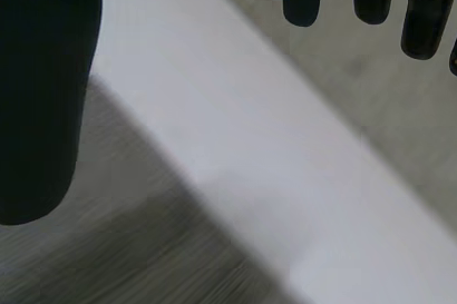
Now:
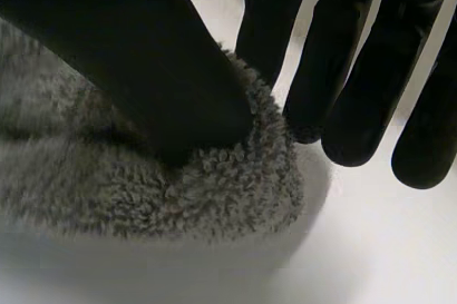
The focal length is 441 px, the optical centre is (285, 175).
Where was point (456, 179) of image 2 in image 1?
[344, 138]
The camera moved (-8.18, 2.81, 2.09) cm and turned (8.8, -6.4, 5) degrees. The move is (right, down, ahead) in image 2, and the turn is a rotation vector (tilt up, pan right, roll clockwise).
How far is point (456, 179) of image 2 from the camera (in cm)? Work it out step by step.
In image 1: (344, 138)
Lens distortion: small
Without the rotation = (344, 138) rotated by (-8.8, 6.4, -5) degrees = (394, 198)
Parallax in x = 394 - 456 = -62 px
Pixels from centre = 394 - 285 = 109 px
Depth = (focal length · move right - pixels from centre · move ahead) / parallax = (441 · (-8.18) - 109 · 2.09) / (-62) = (-3607.38 - 227.81) / (-62) = -3835.19 / (-62) = 61.9 cm
